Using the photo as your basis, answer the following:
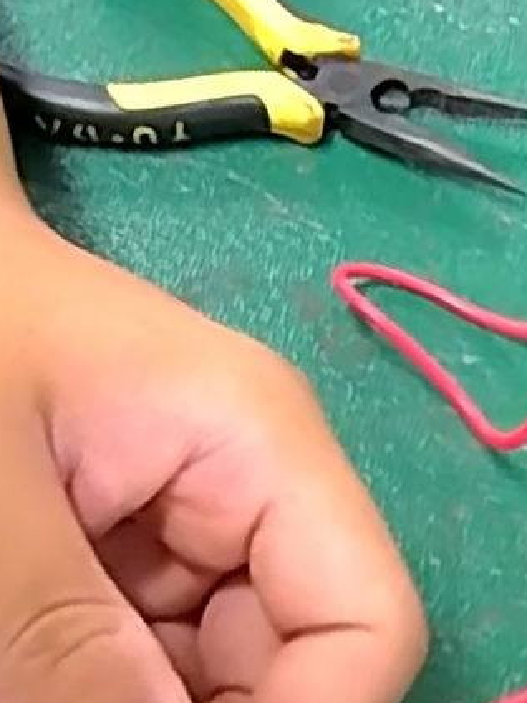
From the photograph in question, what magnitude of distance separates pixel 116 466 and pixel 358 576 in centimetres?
4.1

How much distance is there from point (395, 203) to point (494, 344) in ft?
0.160

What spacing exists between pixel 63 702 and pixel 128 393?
0.148ft

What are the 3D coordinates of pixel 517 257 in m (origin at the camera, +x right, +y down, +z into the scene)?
(0.067, -0.024, 0.318)

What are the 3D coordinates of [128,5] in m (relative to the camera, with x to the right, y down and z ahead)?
(-0.042, -0.106, 0.367)

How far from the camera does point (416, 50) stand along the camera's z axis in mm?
357

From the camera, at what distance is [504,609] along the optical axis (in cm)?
27.6

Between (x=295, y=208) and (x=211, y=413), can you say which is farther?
(x=295, y=208)

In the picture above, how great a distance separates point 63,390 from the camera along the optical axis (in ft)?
0.641

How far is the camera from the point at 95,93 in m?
0.329

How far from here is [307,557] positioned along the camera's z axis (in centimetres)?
18.7

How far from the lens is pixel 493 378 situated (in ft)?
0.988

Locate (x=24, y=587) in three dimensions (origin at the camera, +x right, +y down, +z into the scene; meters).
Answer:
(-0.034, 0.033, 0.179)

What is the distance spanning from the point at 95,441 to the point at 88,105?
0.516 ft

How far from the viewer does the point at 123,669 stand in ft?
0.582

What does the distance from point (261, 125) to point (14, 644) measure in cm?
18.9

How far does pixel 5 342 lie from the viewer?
0.197 meters

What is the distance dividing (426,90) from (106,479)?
177mm

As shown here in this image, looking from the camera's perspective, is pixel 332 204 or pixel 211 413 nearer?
pixel 211 413

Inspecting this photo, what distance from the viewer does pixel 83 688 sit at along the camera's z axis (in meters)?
0.175
